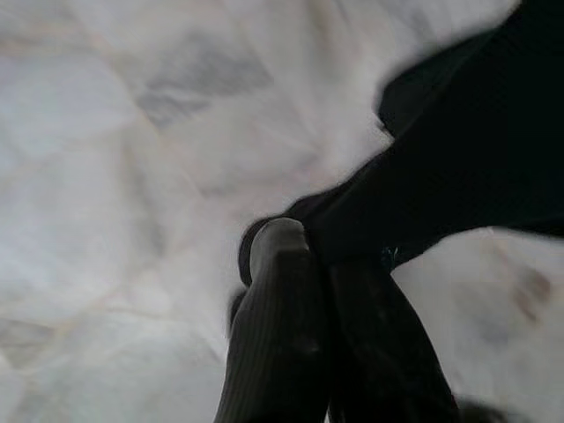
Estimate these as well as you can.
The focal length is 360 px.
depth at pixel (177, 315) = 68.0 cm
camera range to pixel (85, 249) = 66.7 cm
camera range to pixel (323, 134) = 72.0 cm
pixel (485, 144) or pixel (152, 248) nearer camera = pixel (485, 144)
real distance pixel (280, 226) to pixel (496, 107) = 4.7 cm
